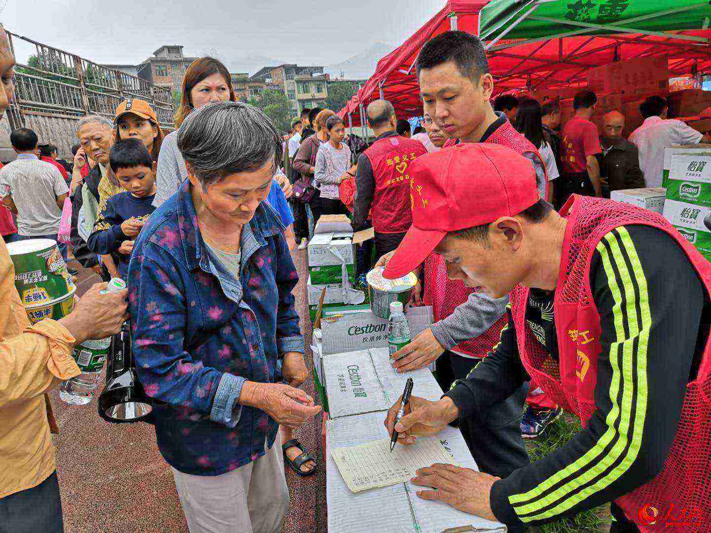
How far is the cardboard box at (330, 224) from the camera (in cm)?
378.9
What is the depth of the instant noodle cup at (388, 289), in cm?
216.6
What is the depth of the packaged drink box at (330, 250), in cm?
303.1
